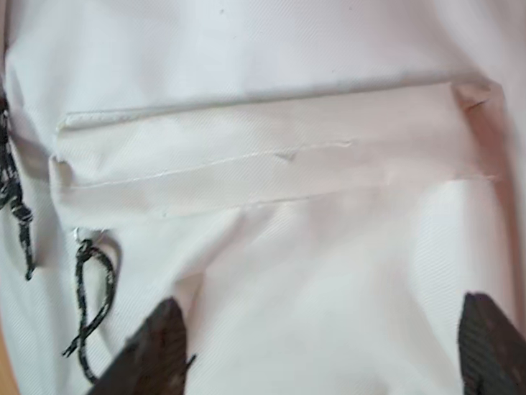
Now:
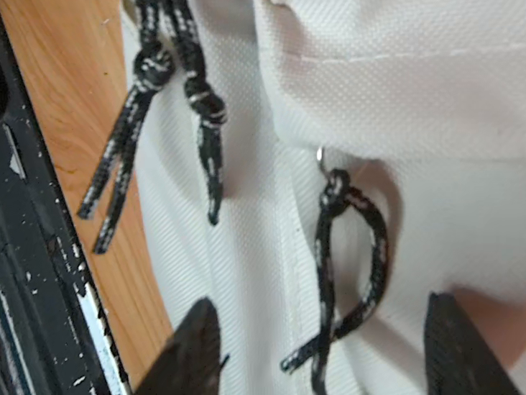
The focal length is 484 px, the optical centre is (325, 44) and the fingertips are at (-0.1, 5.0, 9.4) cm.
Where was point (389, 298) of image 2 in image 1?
[115, 302]
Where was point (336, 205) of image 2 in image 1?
[84, 256]
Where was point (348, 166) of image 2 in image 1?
[91, 236]
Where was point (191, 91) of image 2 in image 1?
[13, 206]
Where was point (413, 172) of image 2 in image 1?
[123, 234]
